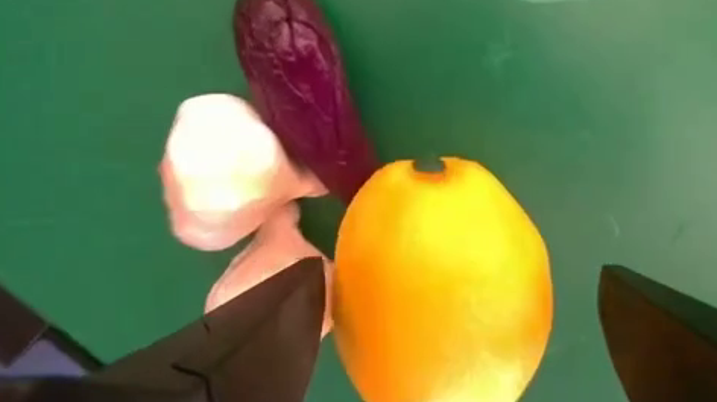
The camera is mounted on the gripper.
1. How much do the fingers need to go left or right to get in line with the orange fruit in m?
Left by 0.007 m
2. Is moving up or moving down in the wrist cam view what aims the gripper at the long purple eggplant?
Up
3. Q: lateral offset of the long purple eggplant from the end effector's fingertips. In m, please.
Left by 0.036 m
